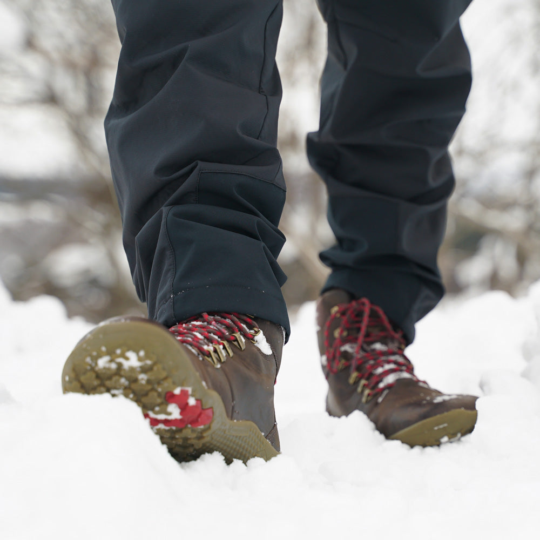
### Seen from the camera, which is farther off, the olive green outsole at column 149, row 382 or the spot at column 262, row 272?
the spot at column 262, row 272

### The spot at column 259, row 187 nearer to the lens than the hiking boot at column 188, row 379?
no

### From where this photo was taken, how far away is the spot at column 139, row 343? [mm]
880 mm

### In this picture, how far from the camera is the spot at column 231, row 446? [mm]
997 mm

